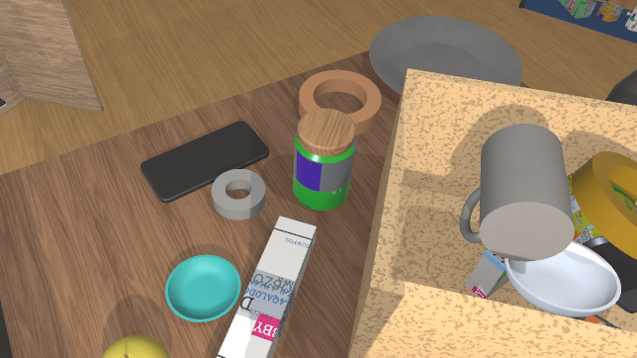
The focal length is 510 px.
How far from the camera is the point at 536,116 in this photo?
1.746 ft

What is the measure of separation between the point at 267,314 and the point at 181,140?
11.87 inches

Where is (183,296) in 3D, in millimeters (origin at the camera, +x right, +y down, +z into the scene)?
(-145, 126, 530)

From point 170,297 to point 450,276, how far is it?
306 mm

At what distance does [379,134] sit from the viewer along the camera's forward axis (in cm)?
71.4

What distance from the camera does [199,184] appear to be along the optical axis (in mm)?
626

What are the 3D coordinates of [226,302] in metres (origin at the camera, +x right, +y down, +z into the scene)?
(-0.099, 0.131, 0.527)

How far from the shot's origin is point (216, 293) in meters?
0.535

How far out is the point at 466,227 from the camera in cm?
49.2

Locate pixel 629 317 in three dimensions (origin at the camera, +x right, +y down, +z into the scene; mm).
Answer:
(327, 147, 551)

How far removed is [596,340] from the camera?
355mm

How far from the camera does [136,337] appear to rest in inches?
17.62

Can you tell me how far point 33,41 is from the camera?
1563 millimetres

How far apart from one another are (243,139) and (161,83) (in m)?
1.321

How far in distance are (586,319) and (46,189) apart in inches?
23.85

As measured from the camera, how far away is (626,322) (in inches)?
21.54
